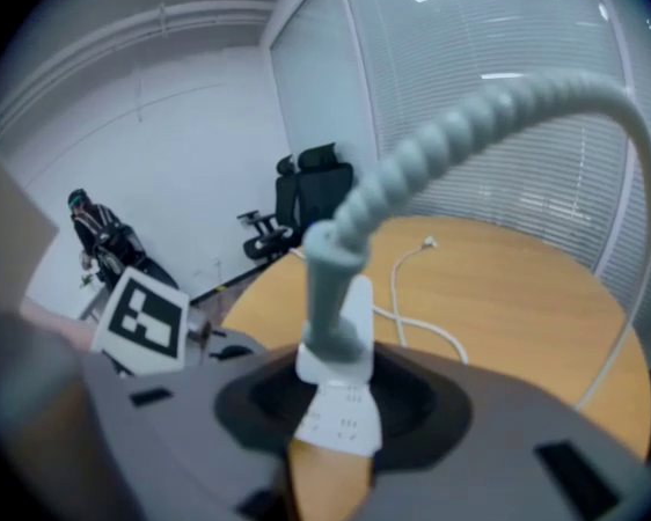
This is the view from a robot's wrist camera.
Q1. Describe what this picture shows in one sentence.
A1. A grey gripper is at a round wooden table with a white plug and its coiled cable in front of it, while a person and black office chairs are in the background of a room with glass walls and blinds.

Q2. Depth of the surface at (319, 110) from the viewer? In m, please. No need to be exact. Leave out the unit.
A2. 1.02

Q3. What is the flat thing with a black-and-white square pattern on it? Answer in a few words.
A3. A square fiducial marker

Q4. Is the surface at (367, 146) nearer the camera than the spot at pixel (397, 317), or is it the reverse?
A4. spot at pixel (397, 317)

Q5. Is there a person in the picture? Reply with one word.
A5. Yes

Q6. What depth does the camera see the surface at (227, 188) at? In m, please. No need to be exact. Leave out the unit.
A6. 1.59

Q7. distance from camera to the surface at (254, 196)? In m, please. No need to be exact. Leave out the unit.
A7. 1.75

